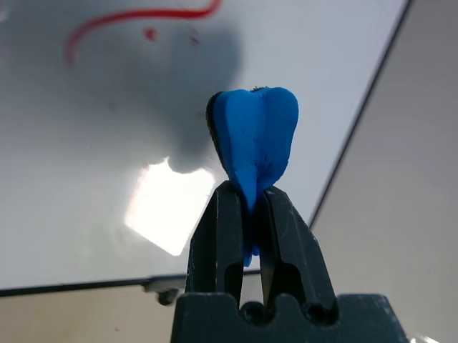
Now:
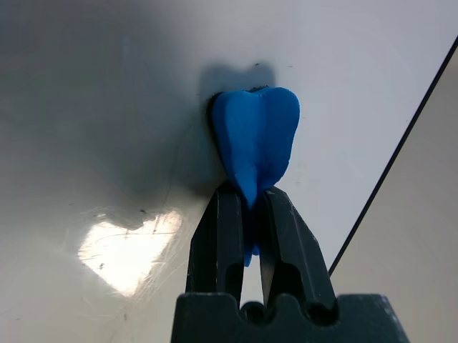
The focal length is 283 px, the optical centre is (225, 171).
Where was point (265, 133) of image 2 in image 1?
moved
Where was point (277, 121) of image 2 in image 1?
moved
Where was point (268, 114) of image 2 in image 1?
moved
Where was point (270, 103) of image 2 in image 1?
moved
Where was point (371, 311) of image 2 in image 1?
on the gripper
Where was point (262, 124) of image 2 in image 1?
moved
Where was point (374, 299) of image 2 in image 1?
on the gripper
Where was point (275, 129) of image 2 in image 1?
moved
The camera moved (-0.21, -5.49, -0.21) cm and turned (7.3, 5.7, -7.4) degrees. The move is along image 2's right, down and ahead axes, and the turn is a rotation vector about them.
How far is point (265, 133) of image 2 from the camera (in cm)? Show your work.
Match in image 1: it moved, so can't triangulate
Depth ≈ 11.1 cm
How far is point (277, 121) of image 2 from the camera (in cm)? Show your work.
Match in image 1: it moved, so can't triangulate
Depth ≈ 11.0 cm
